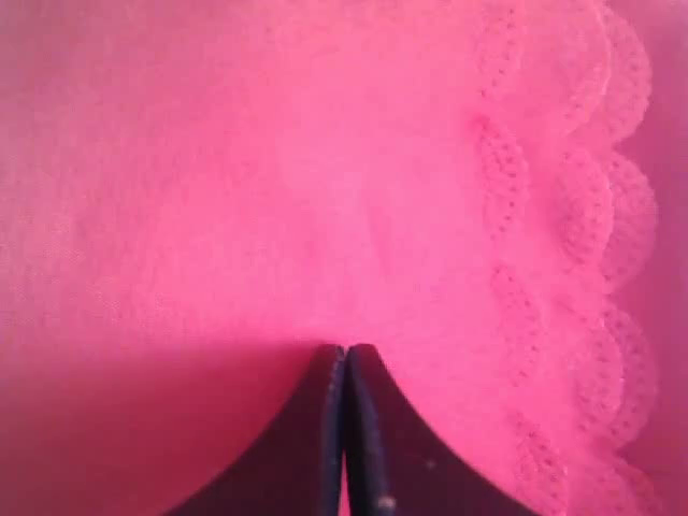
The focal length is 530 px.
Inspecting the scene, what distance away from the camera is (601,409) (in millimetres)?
125

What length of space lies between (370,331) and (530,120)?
0.210 ft

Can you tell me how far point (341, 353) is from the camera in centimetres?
11.2

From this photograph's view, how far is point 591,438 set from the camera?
0.409 feet

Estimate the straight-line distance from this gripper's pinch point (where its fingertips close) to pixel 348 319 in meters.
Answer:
0.015

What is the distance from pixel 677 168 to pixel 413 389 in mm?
84

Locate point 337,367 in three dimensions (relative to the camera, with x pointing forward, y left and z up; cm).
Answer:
(10.4, 0.1, -2.5)

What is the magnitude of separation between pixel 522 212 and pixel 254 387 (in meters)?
0.074

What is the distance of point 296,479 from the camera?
6.8 cm

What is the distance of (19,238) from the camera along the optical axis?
0.114m

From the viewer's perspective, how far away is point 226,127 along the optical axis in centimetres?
12.1

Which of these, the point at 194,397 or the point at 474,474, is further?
the point at 194,397

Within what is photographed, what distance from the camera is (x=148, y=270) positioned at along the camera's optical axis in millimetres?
116

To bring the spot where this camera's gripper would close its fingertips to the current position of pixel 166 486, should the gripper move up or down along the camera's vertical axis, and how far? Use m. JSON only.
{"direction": "down", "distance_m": 0.019}

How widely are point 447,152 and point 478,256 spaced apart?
0.085 feet

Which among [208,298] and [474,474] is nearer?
[474,474]

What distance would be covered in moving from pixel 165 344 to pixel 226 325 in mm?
13

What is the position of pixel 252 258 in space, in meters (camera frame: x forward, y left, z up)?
(0.119, 0.020, -0.005)

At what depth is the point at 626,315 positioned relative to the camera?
0.417ft

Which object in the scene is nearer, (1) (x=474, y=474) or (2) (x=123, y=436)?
(1) (x=474, y=474)

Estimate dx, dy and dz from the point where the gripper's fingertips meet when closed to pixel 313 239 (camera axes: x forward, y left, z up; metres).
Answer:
(0.001, 0.008, 0.033)

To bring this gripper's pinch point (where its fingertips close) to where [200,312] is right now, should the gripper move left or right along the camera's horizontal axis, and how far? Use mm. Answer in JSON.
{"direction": "left", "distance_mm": 33}

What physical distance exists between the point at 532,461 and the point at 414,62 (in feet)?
0.318

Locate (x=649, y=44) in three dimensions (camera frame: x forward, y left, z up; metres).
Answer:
(0.133, -0.077, 0.048)

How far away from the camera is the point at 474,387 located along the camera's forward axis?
0.403 feet
